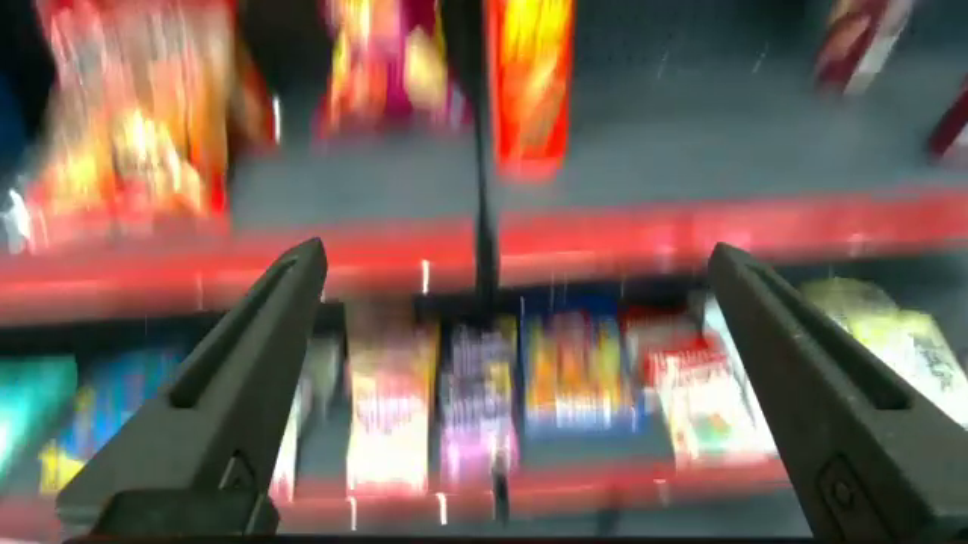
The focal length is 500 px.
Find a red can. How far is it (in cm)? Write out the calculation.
Position in the image: (528, 83)
Endpoints: (490, 89), (569, 89)
Apparent size = 569 − 490 = 79 px
Actual size ≈ 6.3 cm
Depth = focal length × actual size / apparent size = 500 × 6.3 / 79 = 39.9 cm
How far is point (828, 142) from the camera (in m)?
0.444
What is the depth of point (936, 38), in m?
0.604
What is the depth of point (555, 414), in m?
0.677
